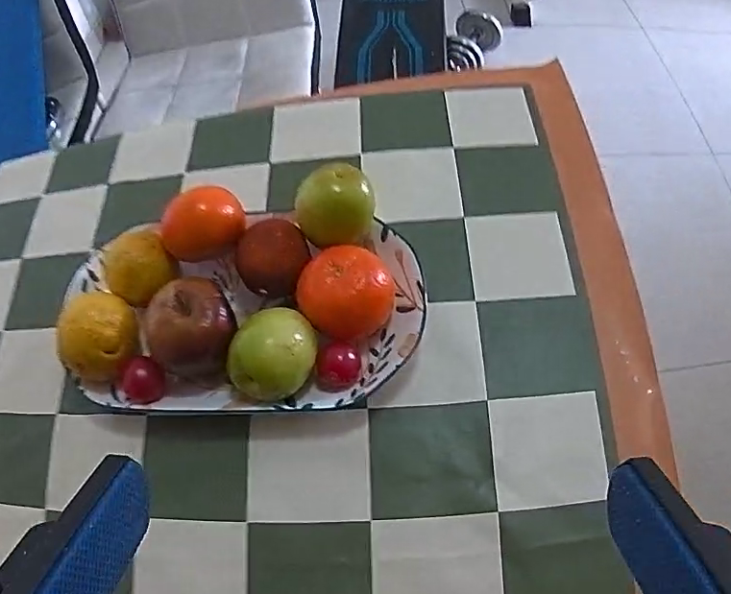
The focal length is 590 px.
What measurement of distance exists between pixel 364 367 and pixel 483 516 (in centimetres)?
12.2

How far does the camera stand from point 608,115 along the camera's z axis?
1.44 meters

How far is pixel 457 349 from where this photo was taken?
39.4 cm

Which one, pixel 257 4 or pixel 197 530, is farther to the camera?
pixel 257 4

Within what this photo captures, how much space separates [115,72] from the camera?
1100mm

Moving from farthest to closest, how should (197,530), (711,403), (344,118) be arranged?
(711,403), (344,118), (197,530)

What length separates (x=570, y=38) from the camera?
5.305 ft

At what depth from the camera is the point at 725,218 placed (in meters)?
1.24

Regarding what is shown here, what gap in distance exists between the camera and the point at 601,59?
5.110ft

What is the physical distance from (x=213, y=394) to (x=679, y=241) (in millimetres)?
1197

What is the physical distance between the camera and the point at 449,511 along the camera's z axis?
0.34m

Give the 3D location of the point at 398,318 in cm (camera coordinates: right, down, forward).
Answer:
(2.2, 1.4, 39.3)

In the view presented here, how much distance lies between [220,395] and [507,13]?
173.6 centimetres

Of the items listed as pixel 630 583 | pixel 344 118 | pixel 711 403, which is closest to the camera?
pixel 630 583

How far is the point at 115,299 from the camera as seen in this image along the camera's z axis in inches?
14.80

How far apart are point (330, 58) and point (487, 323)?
1353mm

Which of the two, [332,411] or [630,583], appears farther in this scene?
[332,411]

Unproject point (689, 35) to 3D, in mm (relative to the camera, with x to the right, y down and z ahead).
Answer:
(1063, -862, 1604)

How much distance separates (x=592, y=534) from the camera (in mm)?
323

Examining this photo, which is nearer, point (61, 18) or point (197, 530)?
point (197, 530)

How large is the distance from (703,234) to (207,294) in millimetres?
1249

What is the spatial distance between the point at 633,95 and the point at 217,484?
155.3cm

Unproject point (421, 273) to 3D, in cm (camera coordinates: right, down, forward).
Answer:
(3.7, -1.6, 39.2)
